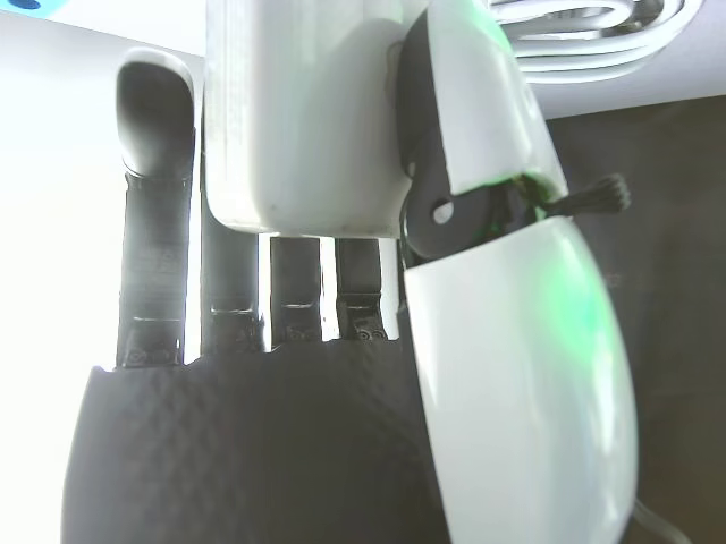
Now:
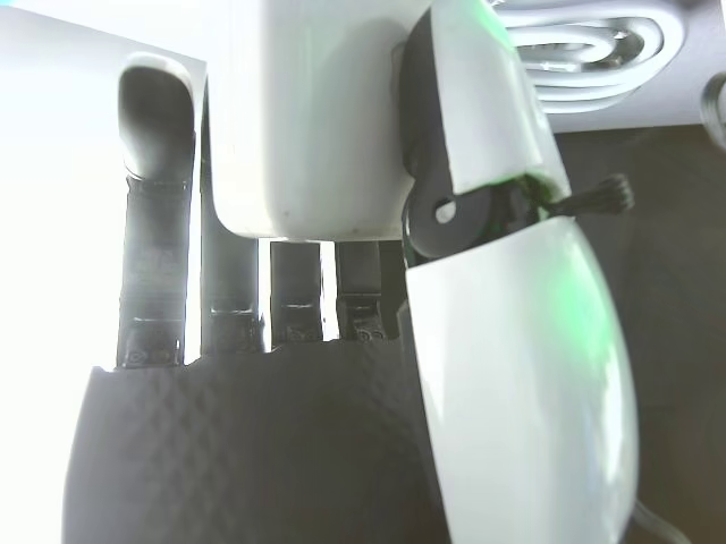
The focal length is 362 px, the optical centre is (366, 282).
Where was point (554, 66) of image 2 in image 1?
[571, 35]
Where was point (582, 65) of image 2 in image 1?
[600, 31]
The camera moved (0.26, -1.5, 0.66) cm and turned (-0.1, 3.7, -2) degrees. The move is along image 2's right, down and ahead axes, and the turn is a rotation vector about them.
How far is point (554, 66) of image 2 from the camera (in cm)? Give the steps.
In image 1: (571, 35)
Lens distortion: too large to triangulate
Depth: about 19.8 cm
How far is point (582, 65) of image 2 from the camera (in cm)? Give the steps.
In image 1: (600, 31)
Lens distortion: too large to triangulate
Depth: about 19.6 cm
